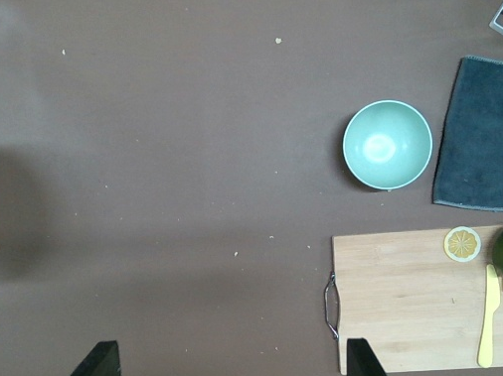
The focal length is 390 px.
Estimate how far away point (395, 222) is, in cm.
63.5
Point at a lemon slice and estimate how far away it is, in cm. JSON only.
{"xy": [461, 244], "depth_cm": 61.8}
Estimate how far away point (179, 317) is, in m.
0.66
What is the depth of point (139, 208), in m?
0.65
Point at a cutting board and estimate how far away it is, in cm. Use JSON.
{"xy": [413, 301], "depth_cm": 63.0}
